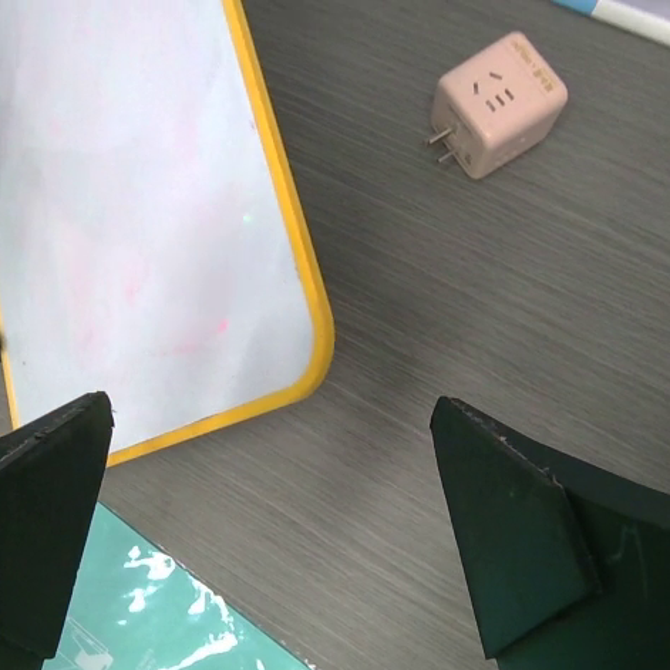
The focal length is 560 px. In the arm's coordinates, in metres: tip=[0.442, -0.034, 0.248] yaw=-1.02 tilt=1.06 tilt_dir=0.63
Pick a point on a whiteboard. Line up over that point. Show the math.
Whiteboard: at (155, 280)
Going straight down, the gripper lands at: (321, 428)
Gap right in the picture ~ -0.070 m
Gap up in the picture ~ 0.065 m
Picture right, in the arm's axes = (cos(yaw), sin(yaw)) = (cos(-1.02), sin(-1.02)) = (0.523, -0.852)
Picture up, in the arm's axes = (-sin(yaw), cos(yaw)) = (0.852, 0.523)
Move = gap right * picture right + gap up * picture up = -0.070 * (0.523, -0.852) + 0.065 * (0.852, 0.523) = (0.019, 0.094) m
Target = tip + move = (0.442, -0.034) + (0.019, 0.094) = (0.461, 0.060) m
Length of the move = sqrt(0.019**2 + 0.094**2) = 0.096 m
Lined up before the move (within 0.02 m)? 0.096 >= 0.02, so no
